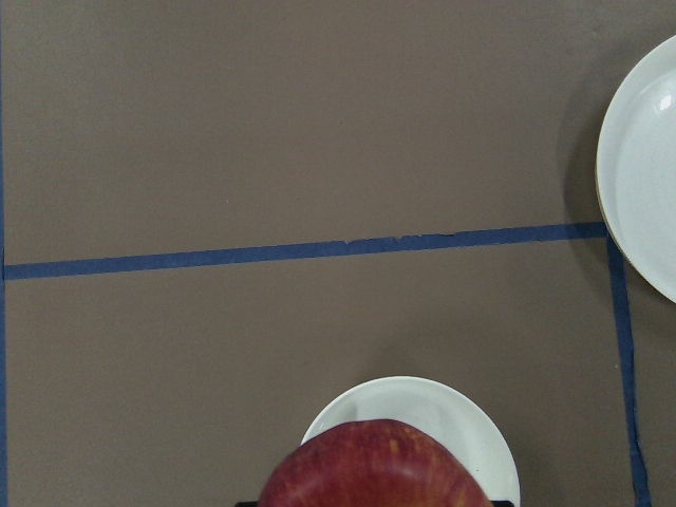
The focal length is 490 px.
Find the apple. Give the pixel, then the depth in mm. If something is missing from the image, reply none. [374, 465], 191 millimetres
